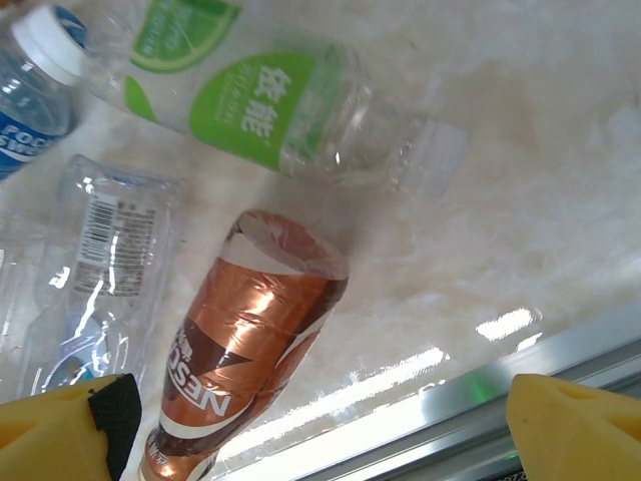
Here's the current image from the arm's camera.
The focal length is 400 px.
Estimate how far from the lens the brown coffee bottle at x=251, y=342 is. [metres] It's about 0.152 m away.
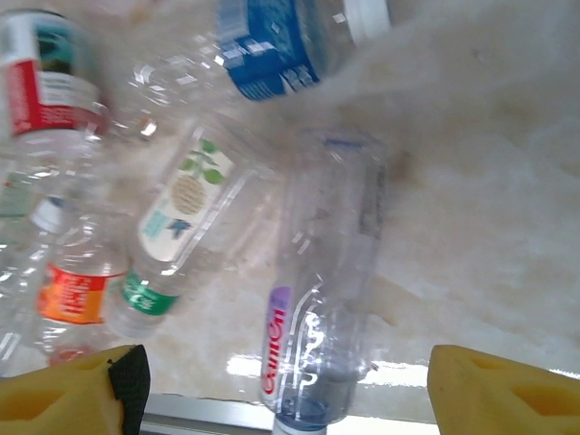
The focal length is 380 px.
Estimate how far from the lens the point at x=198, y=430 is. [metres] It's about 0.284 m away.
